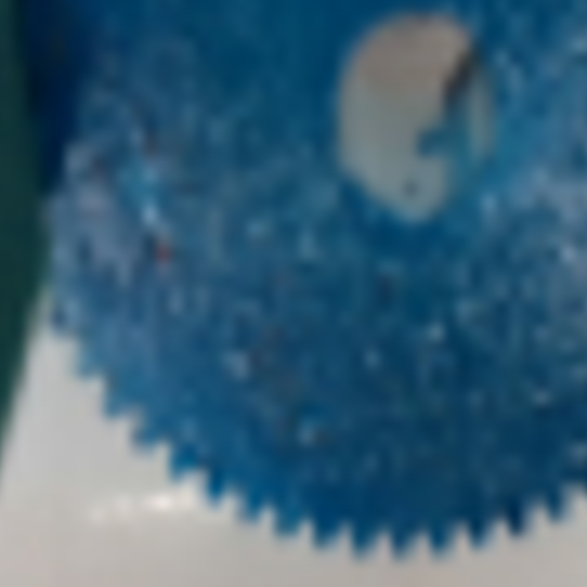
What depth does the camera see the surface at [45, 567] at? 38 cm.
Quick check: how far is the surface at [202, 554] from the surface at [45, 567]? 6 cm.
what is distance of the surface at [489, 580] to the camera 38 cm.
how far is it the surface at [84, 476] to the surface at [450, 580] 15 cm.
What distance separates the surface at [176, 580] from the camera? 38 cm.
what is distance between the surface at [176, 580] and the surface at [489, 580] 12 cm.
